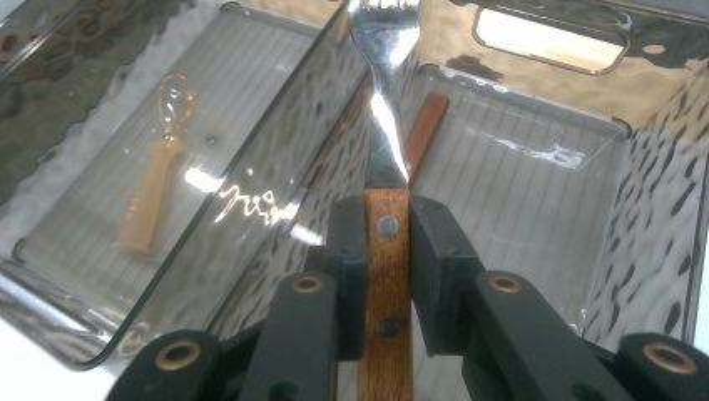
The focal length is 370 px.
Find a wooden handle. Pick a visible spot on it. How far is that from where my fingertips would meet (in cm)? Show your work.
Where the fingertips would meet: at (382, 221), depth: about 11.2 cm
Wooden handle: at (136, 231), depth: about 22.7 cm
Forward = object depth - fingertip depth = 22.7 - 11.2 = 11.5 cm
Right of the fingertips: about -14.5 cm
Down from the fingertips: about 1.3 cm
Distance = sqrt(forward^2 + right^2 + down^2) = sqrt(11.5^2 + (-14.5)^2 + 1.3^2) = 18.6 cm
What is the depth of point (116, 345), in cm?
13.5
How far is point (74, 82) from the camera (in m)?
0.235
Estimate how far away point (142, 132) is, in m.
0.268
